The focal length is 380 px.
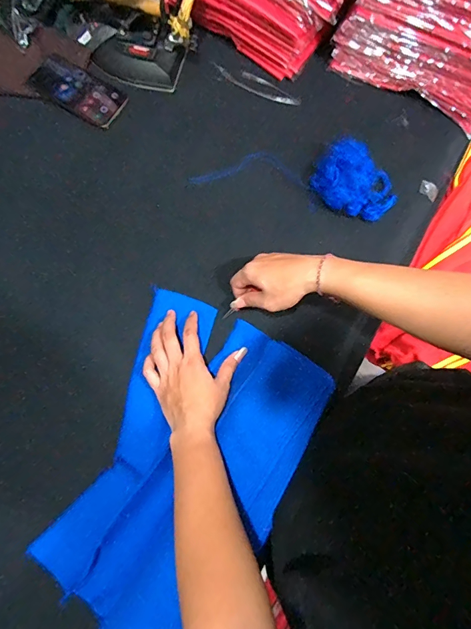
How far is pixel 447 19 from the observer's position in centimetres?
54.1

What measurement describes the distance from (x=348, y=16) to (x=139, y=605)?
89.5 centimetres

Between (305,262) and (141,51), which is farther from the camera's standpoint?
(141,51)

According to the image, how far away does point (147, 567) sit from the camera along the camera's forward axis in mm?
525

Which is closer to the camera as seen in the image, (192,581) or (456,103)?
(192,581)

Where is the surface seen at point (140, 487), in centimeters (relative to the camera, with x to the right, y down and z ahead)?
(-13.9, 25.3, 56.2)

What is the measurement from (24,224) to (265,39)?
58.9cm

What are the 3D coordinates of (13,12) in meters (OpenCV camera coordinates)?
(-0.375, -0.509, 0.646)

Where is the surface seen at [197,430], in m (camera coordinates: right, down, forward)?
(-0.046, 0.140, 0.463)

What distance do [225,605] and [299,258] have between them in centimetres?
36.9

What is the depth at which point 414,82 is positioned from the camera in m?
0.64

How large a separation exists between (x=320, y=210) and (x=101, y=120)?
40.2cm

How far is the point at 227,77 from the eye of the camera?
0.67m

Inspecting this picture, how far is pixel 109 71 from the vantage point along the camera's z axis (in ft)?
2.19

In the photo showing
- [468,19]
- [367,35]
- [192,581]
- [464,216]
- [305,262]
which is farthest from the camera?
[464,216]

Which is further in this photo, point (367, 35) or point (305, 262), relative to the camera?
point (367, 35)

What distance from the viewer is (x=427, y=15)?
54.7 cm

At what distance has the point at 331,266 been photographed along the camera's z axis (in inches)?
17.92

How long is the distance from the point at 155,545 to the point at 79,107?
0.71 meters

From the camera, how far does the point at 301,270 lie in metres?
0.48

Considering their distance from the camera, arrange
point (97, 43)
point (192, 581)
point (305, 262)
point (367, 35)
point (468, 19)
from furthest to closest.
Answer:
1. point (97, 43)
2. point (367, 35)
3. point (468, 19)
4. point (305, 262)
5. point (192, 581)

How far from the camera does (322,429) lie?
517 millimetres

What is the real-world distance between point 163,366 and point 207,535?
0.23 metres
